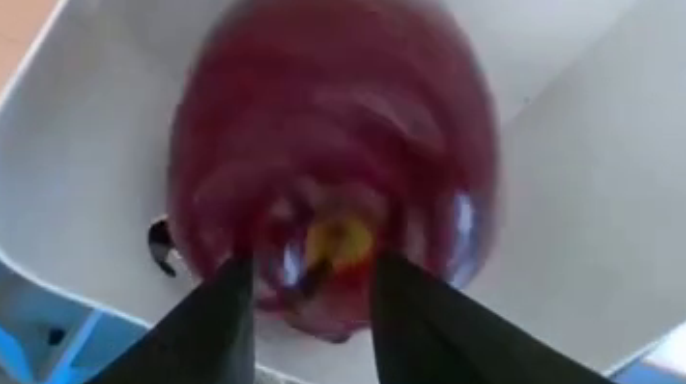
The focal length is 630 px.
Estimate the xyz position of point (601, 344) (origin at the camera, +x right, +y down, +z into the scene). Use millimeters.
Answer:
(57, 34, 152)

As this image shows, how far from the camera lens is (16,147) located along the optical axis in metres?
0.106

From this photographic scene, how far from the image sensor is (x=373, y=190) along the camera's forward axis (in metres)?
0.124

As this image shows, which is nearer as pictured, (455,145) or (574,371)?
(574,371)

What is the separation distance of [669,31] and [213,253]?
0.414 feet

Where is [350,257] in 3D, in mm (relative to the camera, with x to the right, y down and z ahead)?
(1, 13, 124)

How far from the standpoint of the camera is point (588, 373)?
0.223ft

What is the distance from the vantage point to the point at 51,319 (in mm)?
1272

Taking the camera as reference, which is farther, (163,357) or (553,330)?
(553,330)

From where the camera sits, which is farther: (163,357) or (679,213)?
(679,213)

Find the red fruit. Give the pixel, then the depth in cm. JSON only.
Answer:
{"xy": [333, 184], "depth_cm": 12.2}

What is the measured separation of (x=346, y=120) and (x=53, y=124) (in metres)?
0.059

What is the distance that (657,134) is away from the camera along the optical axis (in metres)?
0.160

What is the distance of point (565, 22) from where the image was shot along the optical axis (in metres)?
0.182

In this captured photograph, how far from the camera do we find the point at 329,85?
12.2 centimetres

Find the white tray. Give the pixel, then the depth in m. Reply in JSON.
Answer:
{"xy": [563, 0], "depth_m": 0.179}

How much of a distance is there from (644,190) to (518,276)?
36 millimetres

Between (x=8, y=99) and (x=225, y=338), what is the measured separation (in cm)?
5.9

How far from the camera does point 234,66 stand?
126mm
